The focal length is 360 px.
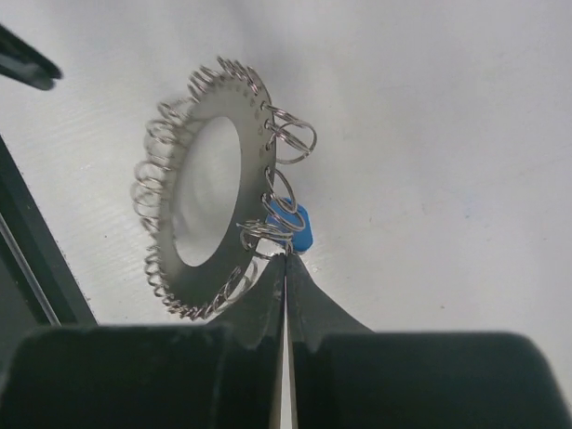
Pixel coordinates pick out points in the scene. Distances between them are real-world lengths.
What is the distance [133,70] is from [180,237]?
0.121 m

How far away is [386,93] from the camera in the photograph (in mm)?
266

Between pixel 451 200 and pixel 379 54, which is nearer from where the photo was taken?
pixel 379 54

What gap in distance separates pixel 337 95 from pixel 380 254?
0.126 m

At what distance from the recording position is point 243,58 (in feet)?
0.836

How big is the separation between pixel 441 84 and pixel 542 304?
204mm

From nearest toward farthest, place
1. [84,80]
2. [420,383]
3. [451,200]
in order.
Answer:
1. [420,383]
2. [84,80]
3. [451,200]

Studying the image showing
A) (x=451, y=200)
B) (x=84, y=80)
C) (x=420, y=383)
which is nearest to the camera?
(x=420, y=383)

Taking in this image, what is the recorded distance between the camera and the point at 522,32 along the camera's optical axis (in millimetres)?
267

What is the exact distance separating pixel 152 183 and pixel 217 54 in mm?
102

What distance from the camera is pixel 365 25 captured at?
10.15 inches

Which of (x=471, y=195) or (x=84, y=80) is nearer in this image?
(x=84, y=80)

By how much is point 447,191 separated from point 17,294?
334 millimetres

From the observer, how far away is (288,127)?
26.6cm

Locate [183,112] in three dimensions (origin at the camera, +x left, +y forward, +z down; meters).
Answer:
(0.072, 0.255, -0.071)

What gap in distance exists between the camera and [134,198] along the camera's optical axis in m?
0.263

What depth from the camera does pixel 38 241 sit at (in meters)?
0.265

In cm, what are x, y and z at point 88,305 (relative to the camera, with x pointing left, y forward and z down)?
(15.0, 27.4, 7.0)

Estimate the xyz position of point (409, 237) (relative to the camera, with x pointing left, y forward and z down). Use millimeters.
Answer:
(-97, 284, 18)

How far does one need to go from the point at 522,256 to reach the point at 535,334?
0.073 m

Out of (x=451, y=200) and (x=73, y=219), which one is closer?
(x=73, y=219)

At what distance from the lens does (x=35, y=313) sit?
0.270 meters

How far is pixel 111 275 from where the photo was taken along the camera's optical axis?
0.889 ft
